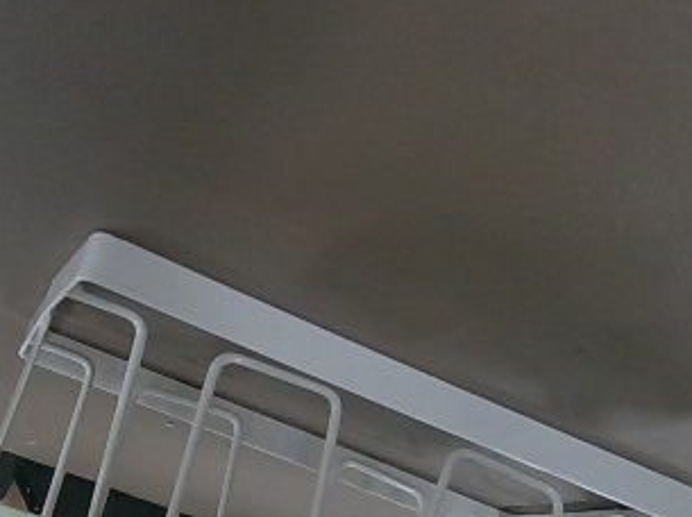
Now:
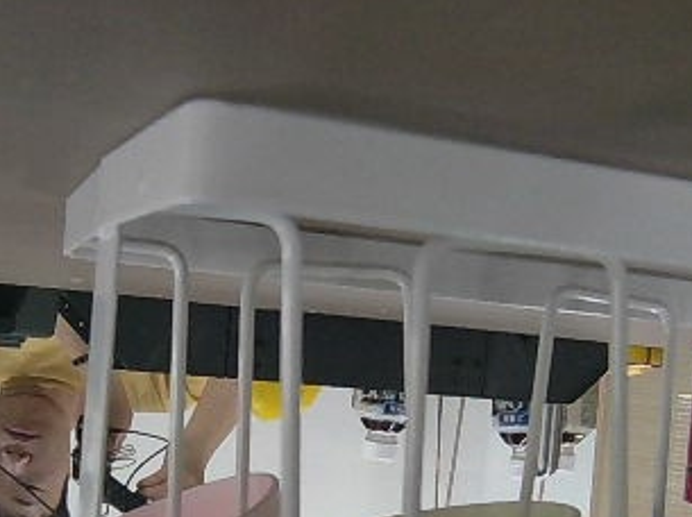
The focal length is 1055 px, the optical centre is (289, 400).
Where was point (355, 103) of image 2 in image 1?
[176, 249]
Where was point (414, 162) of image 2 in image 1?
[207, 292]
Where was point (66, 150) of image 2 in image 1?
[33, 267]
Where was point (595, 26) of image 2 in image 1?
[257, 213]
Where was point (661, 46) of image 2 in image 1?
[290, 231]
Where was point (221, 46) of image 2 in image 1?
[107, 197]
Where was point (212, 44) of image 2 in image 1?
[103, 195]
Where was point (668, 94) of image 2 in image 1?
[312, 266]
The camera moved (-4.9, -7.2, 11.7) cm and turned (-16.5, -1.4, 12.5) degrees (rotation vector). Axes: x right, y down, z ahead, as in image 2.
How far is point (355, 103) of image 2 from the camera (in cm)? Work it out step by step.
Same point in image 1: (176, 249)
Lens distortion: small
Without the rotation = (176, 249) rotated by (16.5, 1.4, -12.5) degrees = (126, -52)
Shift in x = 126 - 355 = -229 px
Pixels from centre = 126 - 289 = -163 px
Depth = (focal length * move right - pixels from centre * move ahead) / shift = (1055 * (-4.9) - (-163) * 11.7) / (-229) = (-5169.5 - (-1907.1)) / (-229) = -3262.4 / (-229) = 14.2 cm
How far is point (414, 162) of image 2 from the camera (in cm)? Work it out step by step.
Same point in image 1: (207, 292)
Lens distortion: small
Without the rotation = (207, 292) rotated by (16.5, 1.4, -12.5) degrees = (170, -11)
Shift in x = 170 - 414 = -244 px
Pixels from centre = 170 - 289 = -119 px
Depth = (focal length * move right - pixels from centre * move ahead) / shift = (1055 * (-4.9) - (-119) * 11.7) / (-244) = (-5169.5 - (-1392.3)) / (-244) = -3777.2 / (-244) = 15.5 cm
